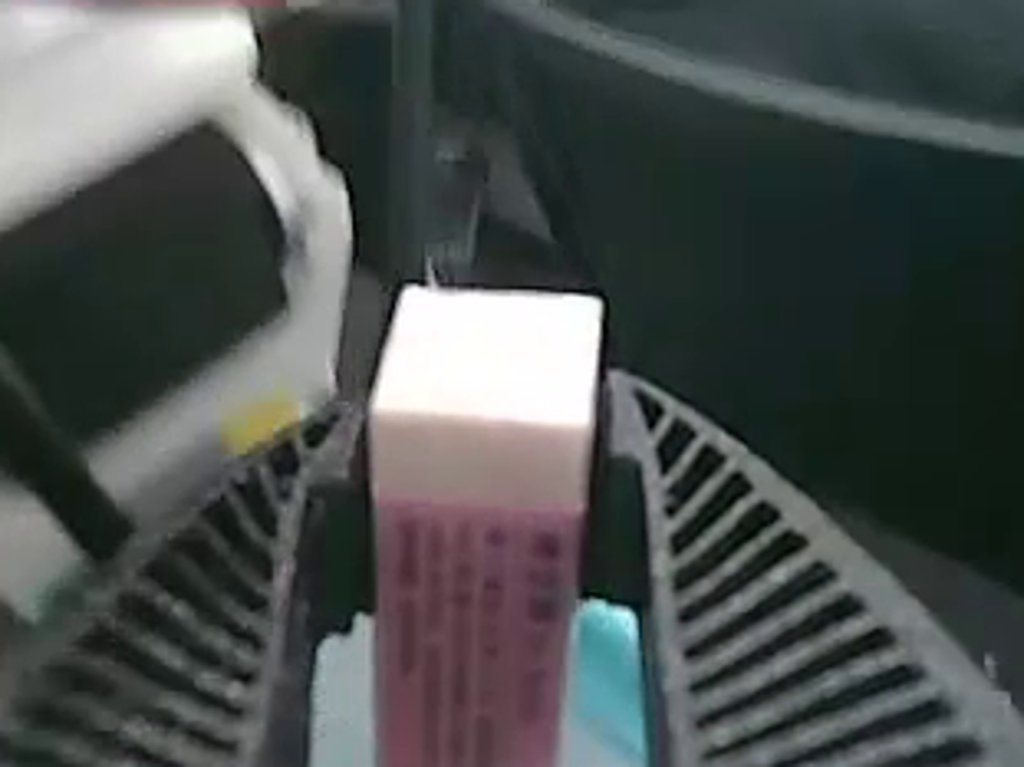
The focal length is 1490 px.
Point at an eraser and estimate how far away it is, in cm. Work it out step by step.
Pixel: (485, 623)
Edges: (375, 595), (576, 609)
Span in the image = sqrt((576 - 375)^2 + (609 - 595)^2) = 201 px
Real span: about 1.6 cm
Distance = focal length * real span / span in the image = 1490 * 1.6 / 201 = 11.9 cm
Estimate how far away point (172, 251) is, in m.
0.134
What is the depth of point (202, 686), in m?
0.090
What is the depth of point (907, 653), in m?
0.092
